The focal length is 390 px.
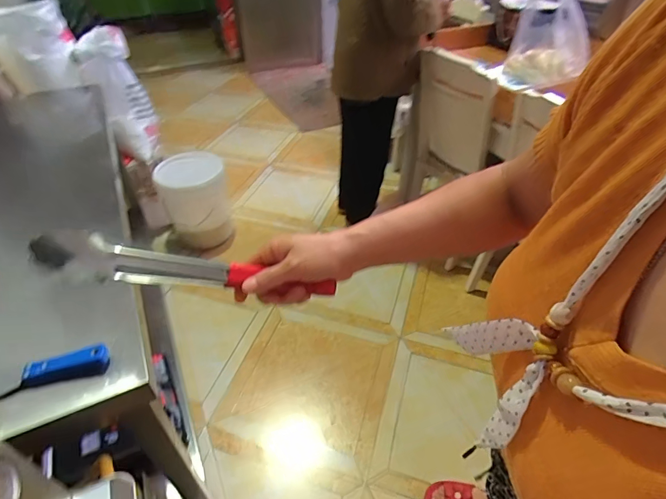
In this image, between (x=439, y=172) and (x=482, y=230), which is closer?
(x=482, y=230)

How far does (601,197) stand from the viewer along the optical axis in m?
0.228

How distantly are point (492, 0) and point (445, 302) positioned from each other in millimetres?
1763

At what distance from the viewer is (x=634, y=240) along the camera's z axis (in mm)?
206

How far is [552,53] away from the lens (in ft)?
4.991

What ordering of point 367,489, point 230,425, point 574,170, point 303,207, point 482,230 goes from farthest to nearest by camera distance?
point 303,207 → point 230,425 → point 367,489 → point 482,230 → point 574,170

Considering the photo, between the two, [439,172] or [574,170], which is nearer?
[574,170]

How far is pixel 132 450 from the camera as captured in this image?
965mm

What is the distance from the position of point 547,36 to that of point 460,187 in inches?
58.81

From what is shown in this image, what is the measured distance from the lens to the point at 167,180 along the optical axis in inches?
72.44

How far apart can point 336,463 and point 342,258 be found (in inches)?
40.72

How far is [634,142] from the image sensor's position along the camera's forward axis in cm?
21.6

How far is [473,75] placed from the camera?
133.3 cm

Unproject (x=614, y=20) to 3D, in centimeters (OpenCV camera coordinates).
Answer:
(118.3, -96.2, 163.3)

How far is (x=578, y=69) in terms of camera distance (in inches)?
56.98

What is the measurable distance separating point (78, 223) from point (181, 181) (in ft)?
1.705

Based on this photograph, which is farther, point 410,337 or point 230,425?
point 410,337

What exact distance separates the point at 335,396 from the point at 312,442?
0.586ft

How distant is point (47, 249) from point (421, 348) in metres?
1.355

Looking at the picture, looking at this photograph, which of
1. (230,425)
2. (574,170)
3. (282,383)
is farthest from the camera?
(282,383)

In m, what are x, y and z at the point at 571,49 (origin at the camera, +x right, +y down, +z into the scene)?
(0.905, -0.758, 1.473)

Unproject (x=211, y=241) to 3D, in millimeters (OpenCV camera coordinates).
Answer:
(-598, -39, 1915)

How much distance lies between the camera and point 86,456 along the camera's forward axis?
952 mm
